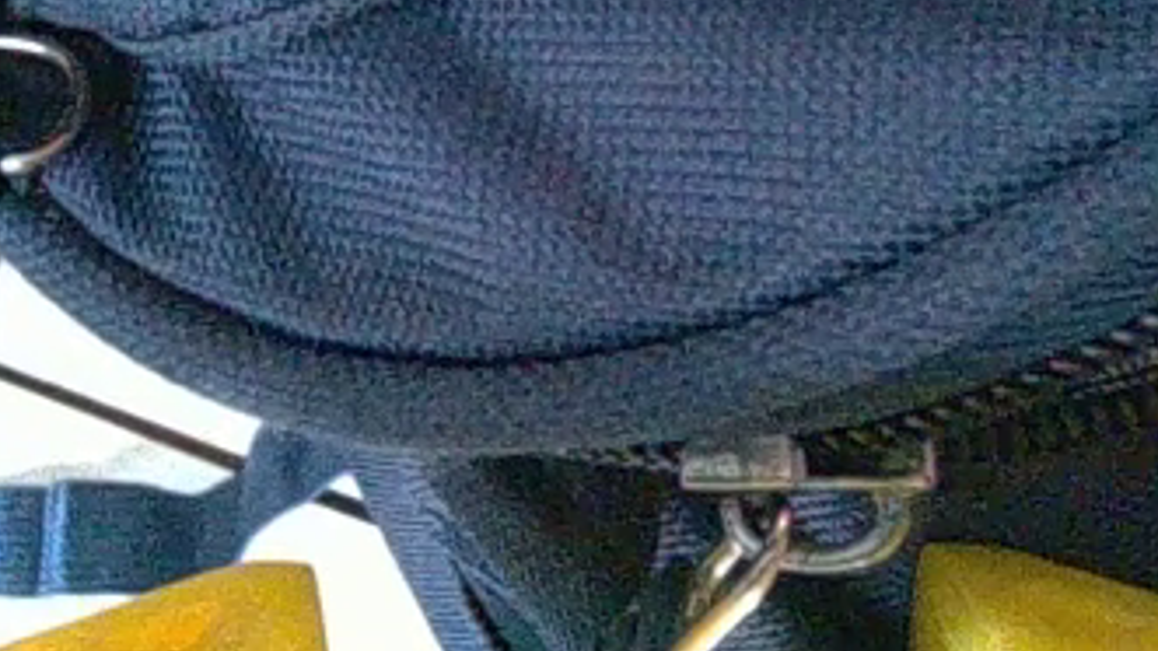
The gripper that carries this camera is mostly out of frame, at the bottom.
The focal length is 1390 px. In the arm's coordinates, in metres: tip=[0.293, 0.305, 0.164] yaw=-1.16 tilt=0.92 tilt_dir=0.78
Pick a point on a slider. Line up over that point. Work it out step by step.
Slider: at (806, 477)
Going straight down, the gripper lands at: (610, 630)
Gap right in the picture ≈ 0.017 m
Gap up in the picture ≈ 0.009 m
Picture right, in the arm's axes = (cos(yaw), sin(yaw)) = (cos(-1.16), sin(-1.16)) = (0.399, -0.917)
Picture up, in the arm's axes = (-sin(yaw), cos(yaw)) = (0.917, 0.399)
Move = gap right × picture right + gap up × picture up = 0.017 × (0.399, -0.917) + 0.009 × (0.917, 0.399) = (0.015, -0.012) m
Target = tip + move = (0.293, 0.305) + (0.015, -0.012) = (0.308, 0.293) m
Length of the move = √(0.015² + (-0.012)²) = 0.019 m
Lined up already (within 0.02 m)? 0.019 < 0.02, so yes
